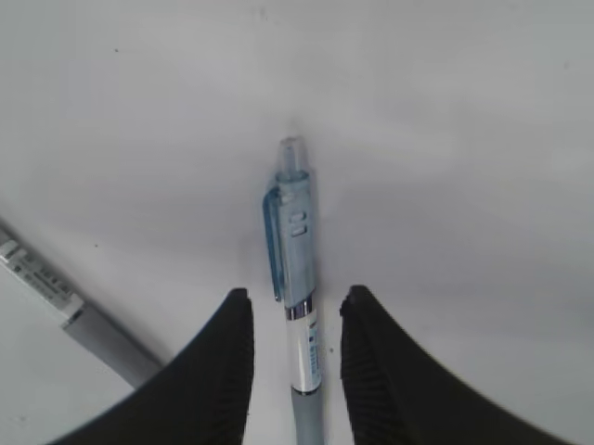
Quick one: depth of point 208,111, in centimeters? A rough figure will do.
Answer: 14
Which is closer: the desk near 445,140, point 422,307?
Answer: desk near 445,140
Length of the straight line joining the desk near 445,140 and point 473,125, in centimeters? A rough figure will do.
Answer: 1
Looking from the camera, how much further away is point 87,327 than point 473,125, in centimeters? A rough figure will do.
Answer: 3
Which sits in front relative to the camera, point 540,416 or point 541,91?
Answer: point 541,91
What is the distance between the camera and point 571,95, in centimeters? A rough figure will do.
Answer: 14
